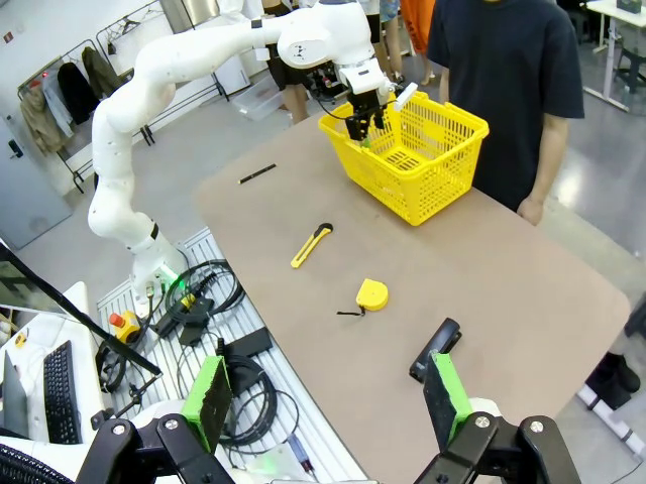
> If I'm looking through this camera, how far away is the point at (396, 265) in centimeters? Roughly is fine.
roughly 77 centimeters
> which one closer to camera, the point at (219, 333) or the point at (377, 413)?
the point at (377, 413)
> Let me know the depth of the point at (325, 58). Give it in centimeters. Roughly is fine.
roughly 63 centimeters
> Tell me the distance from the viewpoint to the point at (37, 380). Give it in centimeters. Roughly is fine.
roughly 91 centimeters
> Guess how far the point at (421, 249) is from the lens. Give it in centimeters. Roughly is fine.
roughly 78 centimeters
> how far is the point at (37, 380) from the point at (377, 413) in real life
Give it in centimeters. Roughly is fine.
roughly 112 centimeters
